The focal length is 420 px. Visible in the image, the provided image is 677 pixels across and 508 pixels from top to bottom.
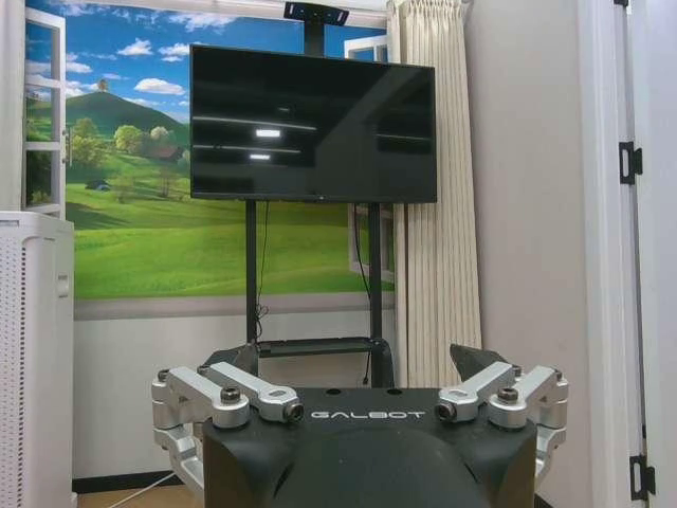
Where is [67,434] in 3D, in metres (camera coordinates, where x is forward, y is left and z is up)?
(1.353, 0.875, -0.583)

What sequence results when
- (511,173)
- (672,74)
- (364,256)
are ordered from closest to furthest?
(672,74) < (511,173) < (364,256)

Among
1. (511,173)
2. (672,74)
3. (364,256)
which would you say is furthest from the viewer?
(364,256)

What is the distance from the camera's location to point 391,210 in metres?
1.855

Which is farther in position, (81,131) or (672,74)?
(81,131)

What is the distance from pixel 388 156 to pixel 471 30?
0.762 m

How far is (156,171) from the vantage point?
169.3 centimetres

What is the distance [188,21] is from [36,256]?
1.167m

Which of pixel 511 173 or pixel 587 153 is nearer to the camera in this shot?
pixel 587 153

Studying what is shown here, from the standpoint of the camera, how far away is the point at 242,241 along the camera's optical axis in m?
1.752

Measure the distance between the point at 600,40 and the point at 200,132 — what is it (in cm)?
129.7

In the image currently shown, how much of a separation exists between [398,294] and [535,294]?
0.526 metres

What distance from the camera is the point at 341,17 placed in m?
1.710

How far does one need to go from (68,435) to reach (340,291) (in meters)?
1.110

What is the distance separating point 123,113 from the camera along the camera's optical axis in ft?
5.494

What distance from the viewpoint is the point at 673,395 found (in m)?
1.157

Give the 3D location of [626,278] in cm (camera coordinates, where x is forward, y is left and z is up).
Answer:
(118.9, -85.4, -6.1)

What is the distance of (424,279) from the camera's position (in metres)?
1.747

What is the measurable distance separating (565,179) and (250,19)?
1425 mm

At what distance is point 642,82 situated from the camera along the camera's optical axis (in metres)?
1.195

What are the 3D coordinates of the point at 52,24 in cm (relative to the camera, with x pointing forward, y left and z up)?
(163.4, 111.5, 92.7)

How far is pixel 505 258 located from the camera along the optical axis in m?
1.646

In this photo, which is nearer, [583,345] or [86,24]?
[583,345]
